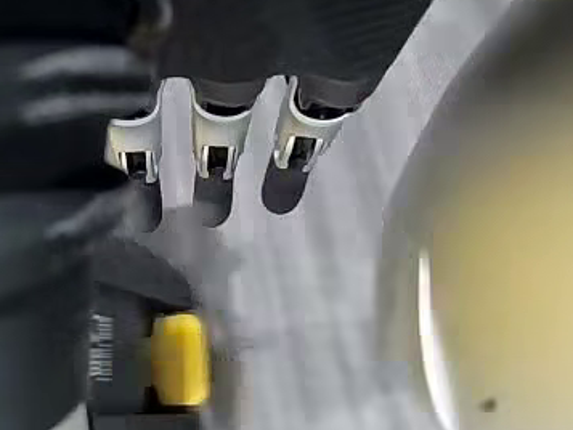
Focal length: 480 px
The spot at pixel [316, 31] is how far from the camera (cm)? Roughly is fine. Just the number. 8
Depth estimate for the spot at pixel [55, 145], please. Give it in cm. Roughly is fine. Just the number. 5
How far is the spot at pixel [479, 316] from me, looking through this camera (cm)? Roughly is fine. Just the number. 18
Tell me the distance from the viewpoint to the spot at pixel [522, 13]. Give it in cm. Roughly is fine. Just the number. 18
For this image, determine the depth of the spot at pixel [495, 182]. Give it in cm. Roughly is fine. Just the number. 17
